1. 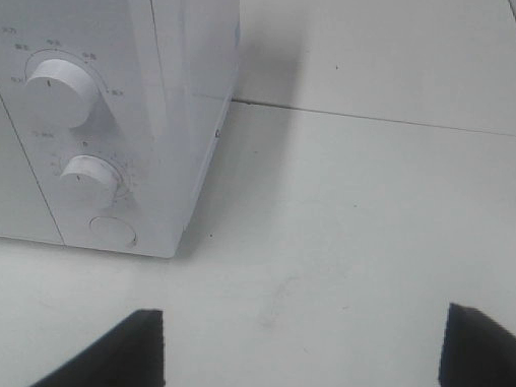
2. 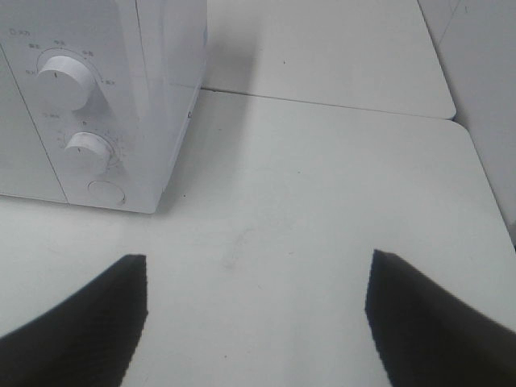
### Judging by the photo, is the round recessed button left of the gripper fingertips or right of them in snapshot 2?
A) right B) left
B)

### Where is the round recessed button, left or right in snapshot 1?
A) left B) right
A)

